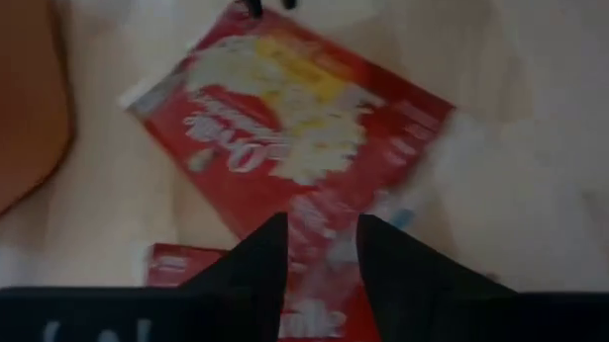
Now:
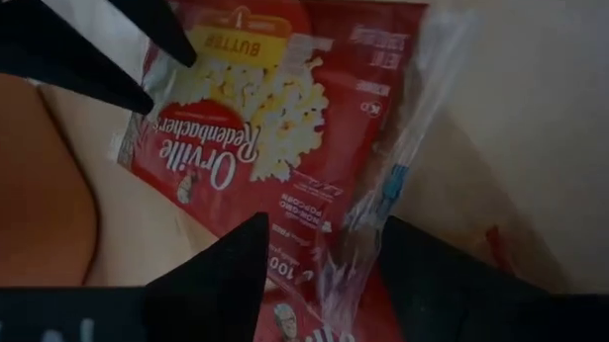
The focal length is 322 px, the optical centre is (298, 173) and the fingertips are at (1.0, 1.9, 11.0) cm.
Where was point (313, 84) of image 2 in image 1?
[357, 124]
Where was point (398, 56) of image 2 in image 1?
[429, 133]
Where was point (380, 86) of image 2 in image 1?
[409, 147]
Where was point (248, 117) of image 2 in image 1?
[288, 125]
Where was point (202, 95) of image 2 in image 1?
[251, 91]
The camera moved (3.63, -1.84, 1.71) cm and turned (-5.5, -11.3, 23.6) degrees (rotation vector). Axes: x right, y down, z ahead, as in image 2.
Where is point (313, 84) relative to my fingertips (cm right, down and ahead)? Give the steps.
In image 1: (357, 124)
Lens distortion: small
Corrected for the turn = (357, 124) rotated by (5.5, 11.3, -23.6) degrees = (393, 54)
Parallax in x = 393 - 313 = 80 px
Pixels from centre = 393 - 298 = 95 px
Depth = (focal length * move right - pixels from centre * move ahead) / parallax = (322 * 3.63 - 95 * 1.71) / 80 = (1168.86 - 162.45) / 80 = 1006.41 / 80 = 12.6 cm
Right of the camera = (x - centre x) * depth / focal length = (313 - 298) * 12.6 / 322 = 0.6 cm
Down from the camera = (y - centre y) * depth / focal length = (84 - 173) * 12.6 / 322 = -3.5 cm
From the fingertips = (right, down, depth) - fingertips = (0.6, -3.5, 12.6) - (1.0, 1.9, 11.0) = (-0.4, -5.4, 1.6) cm
Is that point where the fingertips would close? no
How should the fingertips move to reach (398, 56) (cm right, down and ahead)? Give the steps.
In image 1: (429, 133)
Lens distortion: small
Corrected for the turn = (429, 133) rotated by (5.5, 11.3, -23.6) degrees = (475, 26)
Parallax in x = 475 - 398 = 77 px
Pixels from centre = 475 - 298 = 177 px
Depth = (focal length * move right - pixels from centre * move ahead) / parallax = (322 * 3.63 - 177 * 1.71) / 77 = (1168.86 - 302.67) / 77 = 866.19 / 77 = 11.2 cm
Right of the camera = (x - centre x) * depth / focal length = (398 - 298) * 11.2 / 322 = 3.5 cm
Down from the camera = (y - centre y) * depth / focal length = (56 - 173) * 11.2 / 322 = -4.1 cm
From the fingertips = (right, down, depth) - fingertips = (3.5, -4.1, 11.2) - (1.0, 1.9, 11.0) = (2.5, -6.0, 0.2) cm
Is that point where the fingertips would close? no
